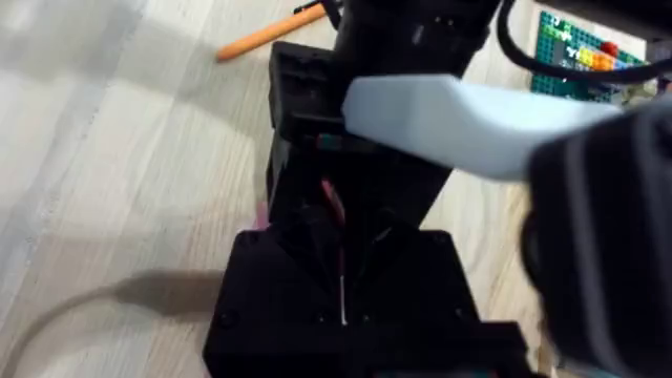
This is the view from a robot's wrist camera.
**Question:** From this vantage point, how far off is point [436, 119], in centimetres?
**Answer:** The camera is 12.1 cm from point [436, 119].

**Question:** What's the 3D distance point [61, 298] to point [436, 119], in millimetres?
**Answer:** Best guess: 279 mm.

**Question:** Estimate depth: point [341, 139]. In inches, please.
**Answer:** It's roughly 7.2 in from the lens.

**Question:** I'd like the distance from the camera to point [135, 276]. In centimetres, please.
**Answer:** I'd estimate 27.7 cm.

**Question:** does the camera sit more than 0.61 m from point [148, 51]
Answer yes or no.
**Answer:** No

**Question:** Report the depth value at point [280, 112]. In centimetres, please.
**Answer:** It's 18.1 cm away.

